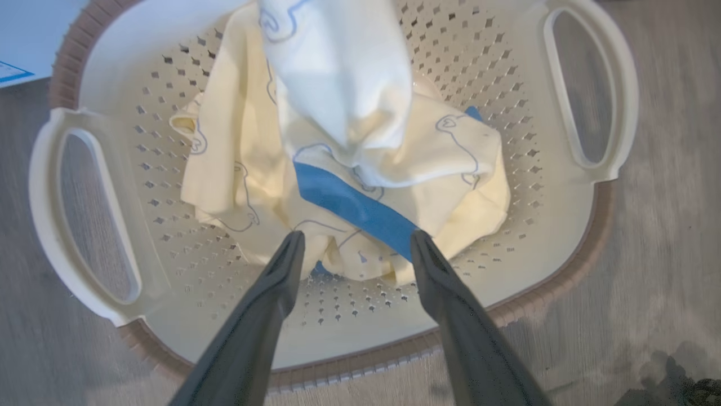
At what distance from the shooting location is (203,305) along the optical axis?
0.196 metres

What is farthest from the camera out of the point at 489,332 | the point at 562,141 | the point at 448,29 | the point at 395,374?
the point at 395,374

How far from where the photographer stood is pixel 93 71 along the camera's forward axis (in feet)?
0.500

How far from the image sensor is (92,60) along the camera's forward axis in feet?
0.490

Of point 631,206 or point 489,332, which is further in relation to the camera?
point 631,206

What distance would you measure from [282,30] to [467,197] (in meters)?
0.156

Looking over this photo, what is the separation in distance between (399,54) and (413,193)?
0.080m

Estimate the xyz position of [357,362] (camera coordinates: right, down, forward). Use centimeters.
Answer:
(-0.1, 9.1, 14.8)

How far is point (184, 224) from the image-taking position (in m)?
0.218

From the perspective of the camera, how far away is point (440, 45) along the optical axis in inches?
9.35

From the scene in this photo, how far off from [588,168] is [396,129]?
12.4cm

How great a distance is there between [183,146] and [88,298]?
13.8 cm

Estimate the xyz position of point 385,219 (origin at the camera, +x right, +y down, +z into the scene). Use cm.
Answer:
(1.5, 1.5, 16.9)

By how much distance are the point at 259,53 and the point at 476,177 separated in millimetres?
177

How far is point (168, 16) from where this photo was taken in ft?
0.527

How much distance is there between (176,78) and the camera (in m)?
0.203

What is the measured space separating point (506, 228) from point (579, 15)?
14.0cm

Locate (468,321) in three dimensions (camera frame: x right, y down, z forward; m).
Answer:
(0.027, 0.031, 0.067)

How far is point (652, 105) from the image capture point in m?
0.338

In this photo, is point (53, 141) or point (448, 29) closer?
point (53, 141)

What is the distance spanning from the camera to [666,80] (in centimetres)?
33.9

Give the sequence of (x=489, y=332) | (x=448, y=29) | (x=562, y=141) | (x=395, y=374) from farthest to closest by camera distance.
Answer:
(x=395, y=374) → (x=448, y=29) → (x=562, y=141) → (x=489, y=332)
